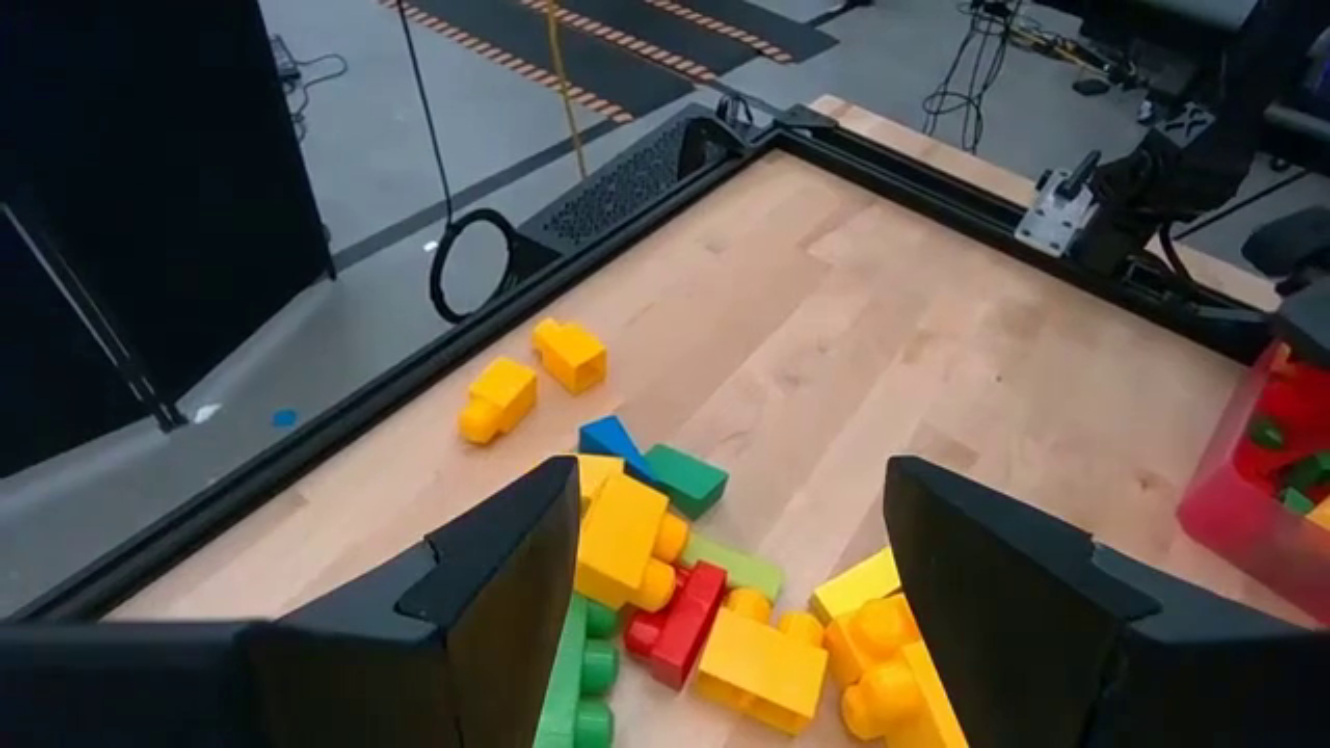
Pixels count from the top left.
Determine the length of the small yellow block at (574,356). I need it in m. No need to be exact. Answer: 0.06
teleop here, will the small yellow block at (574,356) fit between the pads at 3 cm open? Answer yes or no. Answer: No.
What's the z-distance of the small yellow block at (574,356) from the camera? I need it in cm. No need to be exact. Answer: 49
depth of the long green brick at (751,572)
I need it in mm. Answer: 408
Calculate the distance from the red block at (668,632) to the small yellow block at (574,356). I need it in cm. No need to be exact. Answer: 21
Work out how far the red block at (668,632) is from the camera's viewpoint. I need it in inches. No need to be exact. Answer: 14
